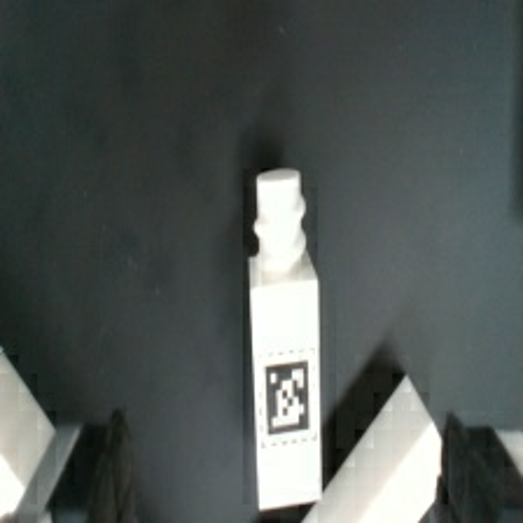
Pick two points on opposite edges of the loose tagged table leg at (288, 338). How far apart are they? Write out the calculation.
Actual span ≈ 3.0 cm
Edges: (250, 340), (318, 338)
Span in pixels = sqrt((318 - 250)^2 + (340 - 338)^2) = 68 px
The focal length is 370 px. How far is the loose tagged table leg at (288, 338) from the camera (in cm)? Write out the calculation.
Depth = focal length * actual span / span in pixels = 370 * 3.0 / 68 = 16.3 cm
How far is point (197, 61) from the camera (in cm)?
17.5
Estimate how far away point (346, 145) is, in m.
0.18
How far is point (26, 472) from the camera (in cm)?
17.3
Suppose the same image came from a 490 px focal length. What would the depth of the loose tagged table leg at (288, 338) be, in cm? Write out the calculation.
Depth = focal length * actual span / span in pixels = 490 * 3.0 / 68 = 21.6 cm
